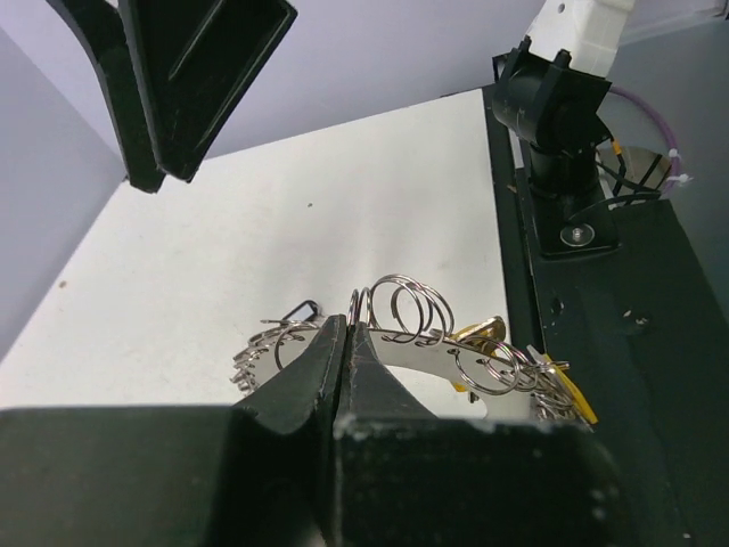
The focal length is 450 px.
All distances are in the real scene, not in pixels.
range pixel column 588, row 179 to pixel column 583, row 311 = 14.6 cm.
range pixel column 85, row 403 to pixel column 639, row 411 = 56.8 cm.
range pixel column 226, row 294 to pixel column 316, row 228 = 14.1 cm.
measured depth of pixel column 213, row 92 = 17.4 cm.
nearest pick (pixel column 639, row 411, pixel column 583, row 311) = Pixel column 639, row 411.
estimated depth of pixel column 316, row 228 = 58.1 cm.
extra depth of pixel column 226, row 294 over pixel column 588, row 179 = 11.3 cm.
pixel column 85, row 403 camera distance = 52.4 cm.
